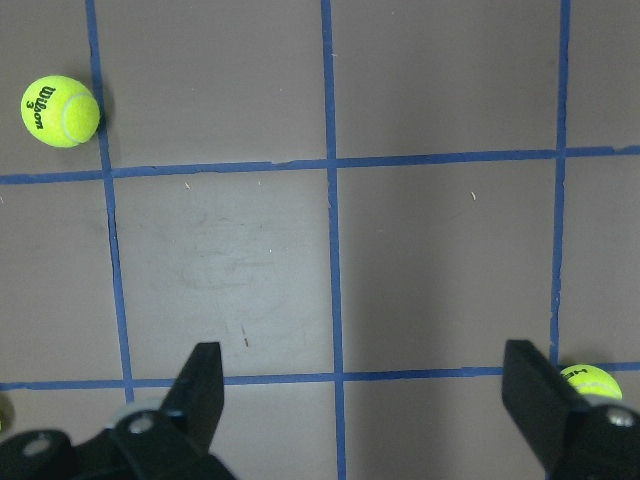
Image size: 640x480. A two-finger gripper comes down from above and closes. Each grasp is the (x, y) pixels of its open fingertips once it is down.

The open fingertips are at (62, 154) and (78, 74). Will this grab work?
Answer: Yes

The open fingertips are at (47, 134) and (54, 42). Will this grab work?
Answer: No

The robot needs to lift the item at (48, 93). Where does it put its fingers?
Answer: [[59, 157], [71, 67]]

